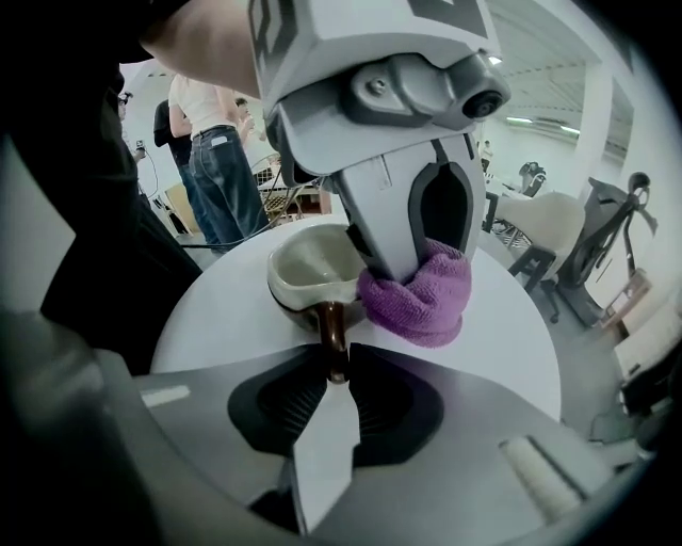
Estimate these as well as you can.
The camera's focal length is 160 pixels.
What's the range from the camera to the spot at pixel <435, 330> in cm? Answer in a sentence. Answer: In this image, the depth of the spot at pixel <435, 330> is roughly 8.2 cm.
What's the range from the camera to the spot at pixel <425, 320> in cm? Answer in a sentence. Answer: In this image, the depth of the spot at pixel <425, 320> is roughly 7.9 cm.
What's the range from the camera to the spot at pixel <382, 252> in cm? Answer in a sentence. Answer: In this image, the depth of the spot at pixel <382, 252> is roughly 8.6 cm.
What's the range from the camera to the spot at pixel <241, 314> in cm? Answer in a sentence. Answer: In this image, the depth of the spot at pixel <241, 314> is roughly 16.7 cm.
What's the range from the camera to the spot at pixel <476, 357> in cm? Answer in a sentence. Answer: In this image, the depth of the spot at pixel <476, 357> is roughly 11.0 cm.
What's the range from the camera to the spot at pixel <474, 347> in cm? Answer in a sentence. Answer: In this image, the depth of the spot at pixel <474, 347> is roughly 11.8 cm.
